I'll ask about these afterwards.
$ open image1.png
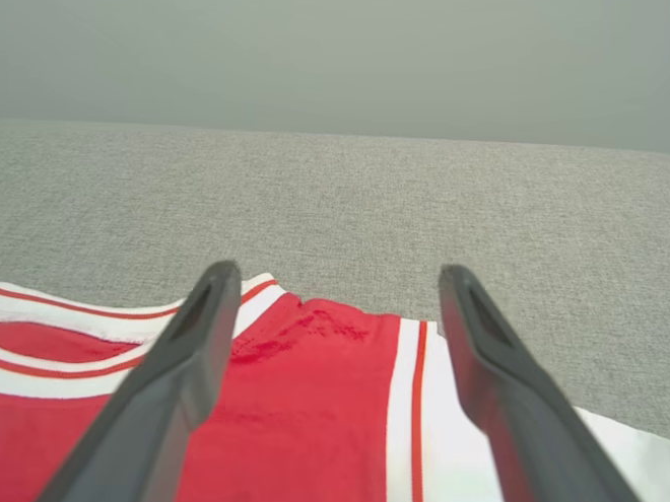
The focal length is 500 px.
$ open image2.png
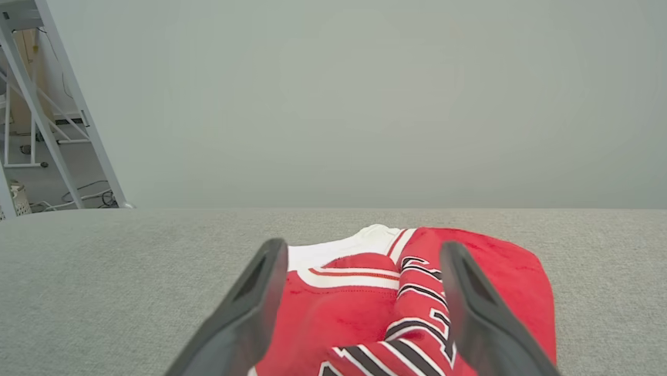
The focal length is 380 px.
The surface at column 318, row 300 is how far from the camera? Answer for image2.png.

239 mm

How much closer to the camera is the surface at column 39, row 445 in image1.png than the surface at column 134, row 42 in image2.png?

532 mm

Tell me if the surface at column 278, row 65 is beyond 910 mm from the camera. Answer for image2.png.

no

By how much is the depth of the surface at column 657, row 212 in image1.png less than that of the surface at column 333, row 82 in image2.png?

325 mm

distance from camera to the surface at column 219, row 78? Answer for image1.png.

598 mm

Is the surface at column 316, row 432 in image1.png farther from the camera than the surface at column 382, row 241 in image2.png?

no

